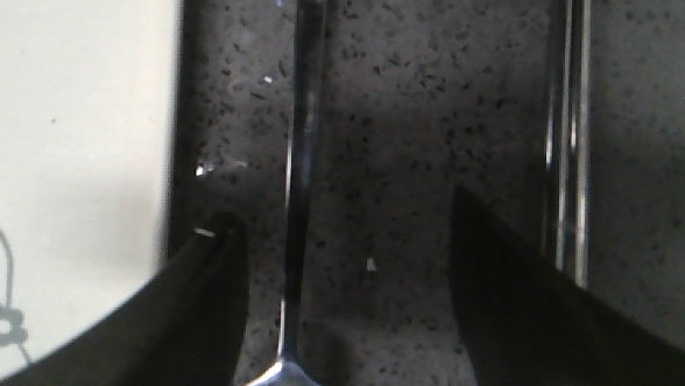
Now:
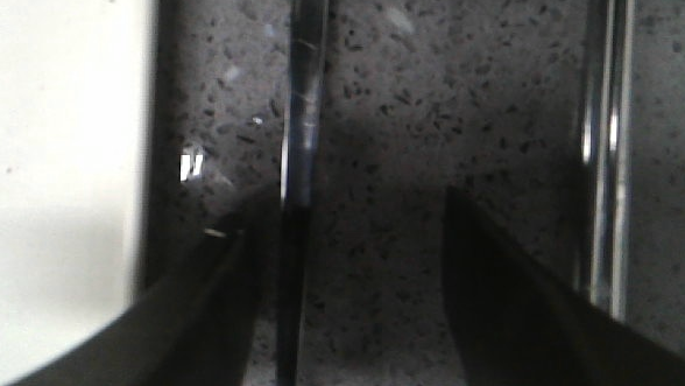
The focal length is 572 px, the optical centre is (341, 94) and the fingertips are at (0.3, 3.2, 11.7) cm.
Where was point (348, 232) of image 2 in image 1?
[346, 177]
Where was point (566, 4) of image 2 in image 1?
out of view
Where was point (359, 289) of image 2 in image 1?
[355, 229]
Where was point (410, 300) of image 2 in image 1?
[400, 239]
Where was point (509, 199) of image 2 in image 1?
[485, 149]
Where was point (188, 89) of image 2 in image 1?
[208, 51]
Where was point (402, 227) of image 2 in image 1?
[393, 175]
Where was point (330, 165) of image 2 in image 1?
[330, 118]
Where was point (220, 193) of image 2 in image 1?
[235, 142]
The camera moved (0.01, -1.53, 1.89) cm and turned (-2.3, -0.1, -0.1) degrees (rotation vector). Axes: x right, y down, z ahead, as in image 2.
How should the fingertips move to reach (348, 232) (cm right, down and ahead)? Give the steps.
In image 1: (346, 177)
Lens distortion: small
Without the rotation = (346, 177) rotated by (2.3, 0.1, 0.1) degrees = (347, 154)
Disparity in y = 154 - 232 = -78 px
Pixels from centre = 154 - 94 = 60 px
Depth = (focal length · move down - pixels from centre · move ahead) / disparity = (572 · (-1.53) - 60 · 1.89) / (-78) = (-875.16 - 113.4) / (-78) = -988.56 / (-78) = 12.7 cm
Right of the camera = (x - centre x) · depth / focal length = (348 - 341) · 12.7 / 572 = 0.2 cm
Down from the camera = (y - centre y) · depth / focal length = (232 - 94) · 12.7 / 572 = 3.1 cm
Offset = (right, down, depth) - fingertips = (0.2, 3.1, 12.7) - (0.3, 3.2, 11.7) = (-0.1, -0.1, 1.0) cm
Between the fingers? maybe
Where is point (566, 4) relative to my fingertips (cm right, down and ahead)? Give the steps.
In image 1: out of view, so can't triangulate
Estimated depth ≈ 12.4 cm
Right of the camera = (x - centre x) · depth / focal length = (566 - 341) · 12.4 / 572 = 4.9 cm
Down from the camera = (y - centre y) · depth / focal length = (4 - 94) · 12.4 / 572 = -2.0 cm
Offset = (right, down, depth) - fingertips = (4.9, -2.0, 12.4) - (0.3, 3.2, 11.7) = (4.6, -5.2, 0.7) cm
Between the fingers? no
